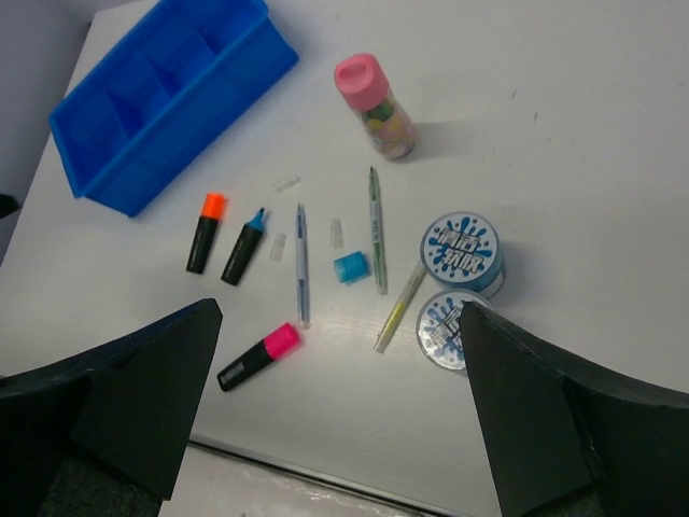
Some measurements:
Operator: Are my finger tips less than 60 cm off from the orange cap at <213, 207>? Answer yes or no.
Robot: yes
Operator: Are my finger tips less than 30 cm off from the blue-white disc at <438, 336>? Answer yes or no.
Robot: yes
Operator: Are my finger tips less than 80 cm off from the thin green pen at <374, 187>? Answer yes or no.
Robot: yes
